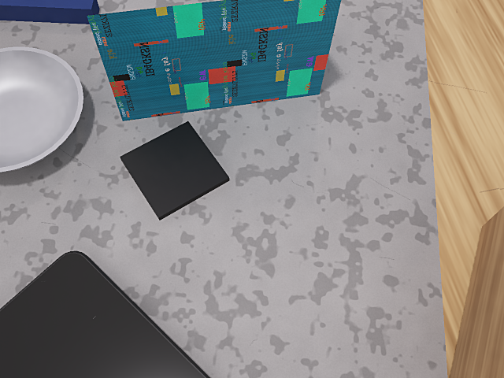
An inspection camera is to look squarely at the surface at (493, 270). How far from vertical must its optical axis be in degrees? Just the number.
90
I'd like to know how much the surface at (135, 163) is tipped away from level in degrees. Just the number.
0
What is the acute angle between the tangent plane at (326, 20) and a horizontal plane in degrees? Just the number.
90
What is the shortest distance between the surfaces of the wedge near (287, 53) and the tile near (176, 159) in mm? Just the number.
10
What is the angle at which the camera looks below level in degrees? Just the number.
63
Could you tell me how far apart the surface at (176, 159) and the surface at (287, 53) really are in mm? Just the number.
94
